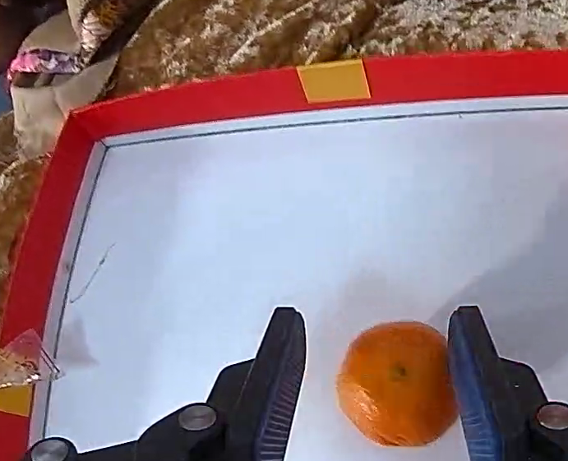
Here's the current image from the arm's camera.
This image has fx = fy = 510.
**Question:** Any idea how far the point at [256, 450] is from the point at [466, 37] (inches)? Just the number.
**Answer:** 7.2

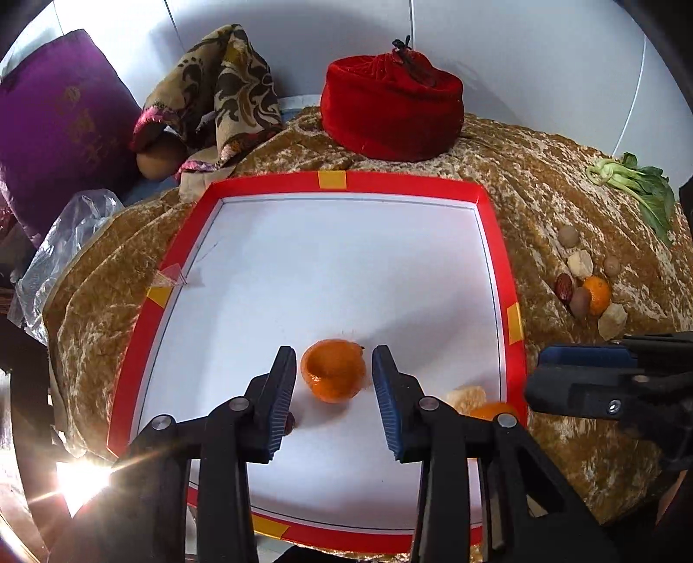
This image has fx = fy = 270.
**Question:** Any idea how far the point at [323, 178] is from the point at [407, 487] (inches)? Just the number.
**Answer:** 9.6

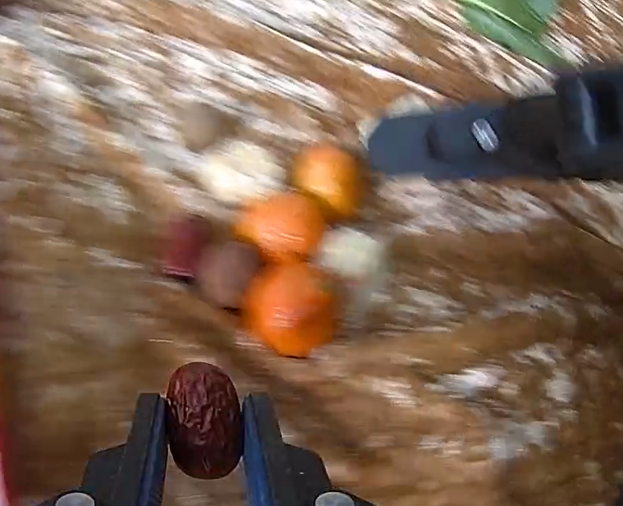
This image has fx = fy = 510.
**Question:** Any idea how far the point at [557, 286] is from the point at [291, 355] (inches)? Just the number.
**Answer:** 5.5

